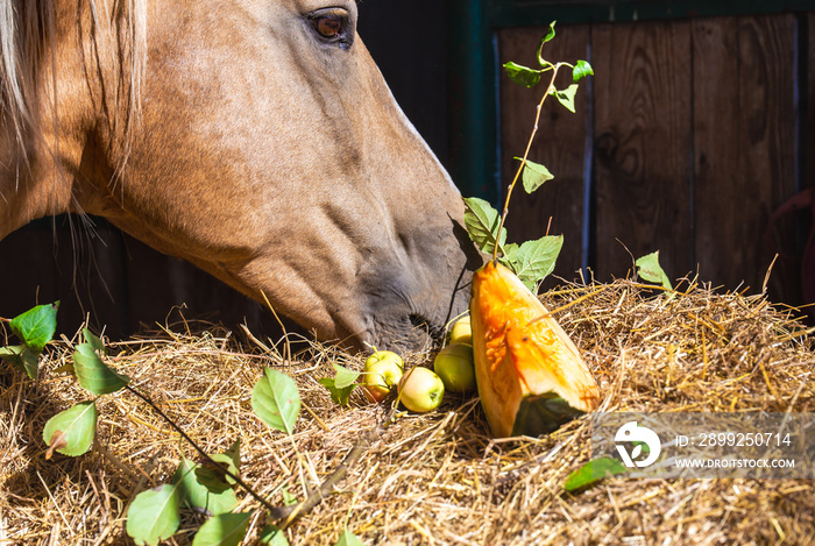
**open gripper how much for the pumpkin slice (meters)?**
0.099 meters

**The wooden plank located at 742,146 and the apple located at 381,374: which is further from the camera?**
The wooden plank

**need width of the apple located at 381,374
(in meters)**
0.058 meters

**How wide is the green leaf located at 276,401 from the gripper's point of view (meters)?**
0.047 meters

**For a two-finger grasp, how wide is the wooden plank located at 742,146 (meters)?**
0.175 meters

